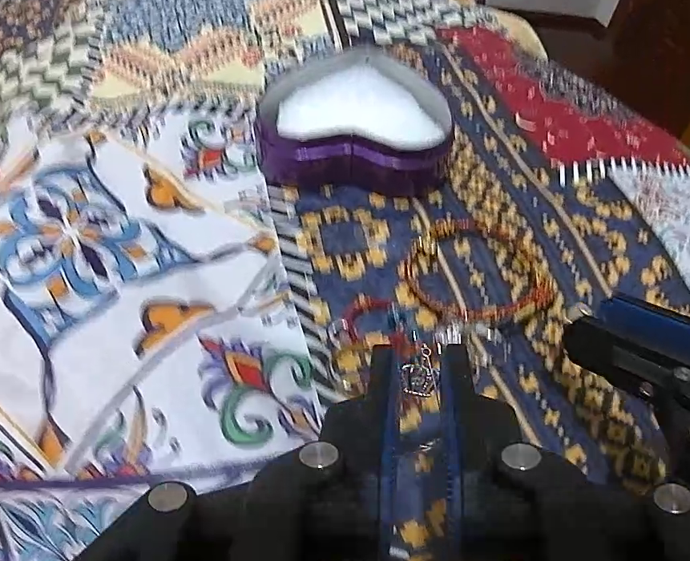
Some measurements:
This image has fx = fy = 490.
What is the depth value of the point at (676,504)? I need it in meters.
0.059

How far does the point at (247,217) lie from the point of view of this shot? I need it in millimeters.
229

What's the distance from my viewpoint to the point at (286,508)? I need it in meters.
0.069

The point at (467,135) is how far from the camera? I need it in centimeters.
27.7

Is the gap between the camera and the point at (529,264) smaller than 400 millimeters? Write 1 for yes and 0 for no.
1

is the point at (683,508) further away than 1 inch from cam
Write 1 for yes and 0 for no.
1

